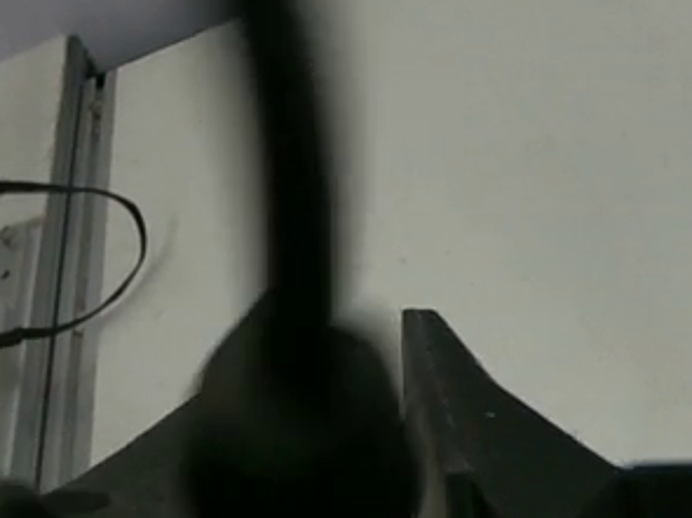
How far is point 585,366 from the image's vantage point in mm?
382

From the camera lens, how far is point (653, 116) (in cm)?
44.7

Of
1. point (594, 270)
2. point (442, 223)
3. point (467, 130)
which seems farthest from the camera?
point (467, 130)

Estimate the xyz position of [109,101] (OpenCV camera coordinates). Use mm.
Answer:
(-164, -109, 636)

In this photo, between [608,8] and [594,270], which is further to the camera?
[608,8]

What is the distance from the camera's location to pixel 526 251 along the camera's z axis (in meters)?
0.427

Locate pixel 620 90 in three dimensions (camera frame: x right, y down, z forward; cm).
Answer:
(14.1, -8.7, 46.4)

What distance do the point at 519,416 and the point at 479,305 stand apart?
32.3 cm

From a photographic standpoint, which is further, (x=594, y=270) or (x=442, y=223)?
(x=442, y=223)

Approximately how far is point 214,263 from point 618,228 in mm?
211

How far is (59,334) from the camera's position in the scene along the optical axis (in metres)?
0.512

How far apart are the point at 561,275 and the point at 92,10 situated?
42.9 centimetres

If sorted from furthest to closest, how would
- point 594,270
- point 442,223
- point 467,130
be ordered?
1. point 467,130
2. point 442,223
3. point 594,270

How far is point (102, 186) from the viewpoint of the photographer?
0.577m

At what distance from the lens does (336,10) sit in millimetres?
595

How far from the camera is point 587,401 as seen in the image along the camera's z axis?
1.223ft

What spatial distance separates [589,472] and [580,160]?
0.380 metres

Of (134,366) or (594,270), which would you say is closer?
(594,270)

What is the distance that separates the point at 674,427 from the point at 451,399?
27.9 centimetres

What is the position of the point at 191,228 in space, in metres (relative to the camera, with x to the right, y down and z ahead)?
(-0.087, -0.018, 0.522)

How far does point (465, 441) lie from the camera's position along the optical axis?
89mm

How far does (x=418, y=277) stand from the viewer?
44.1 centimetres

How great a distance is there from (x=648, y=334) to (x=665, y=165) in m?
0.091
